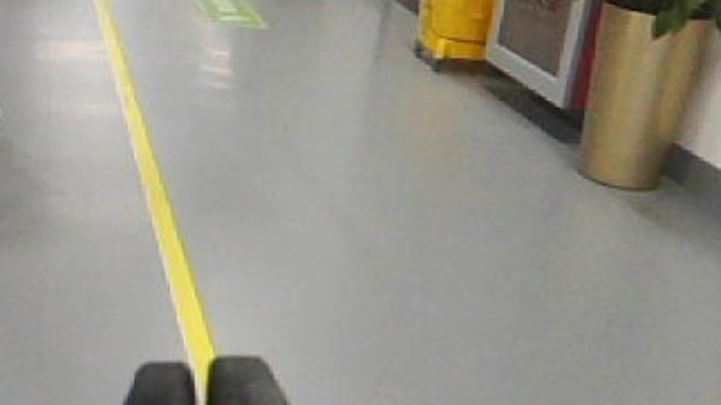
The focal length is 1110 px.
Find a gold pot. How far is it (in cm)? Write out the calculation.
Position in the image: (641, 83)
Edges: (628, 189), (653, 34)
Size in the image = sqrt((653 - 628)**2 + (189 - 34)**2) = 157 px
Real size ~ 46.8 cm
Depth = focal length * real size / size in the image = 1110 * 46.8 / 157 = 330.9 cm
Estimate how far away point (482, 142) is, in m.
3.632
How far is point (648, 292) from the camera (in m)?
2.623
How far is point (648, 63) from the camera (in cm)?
321.2
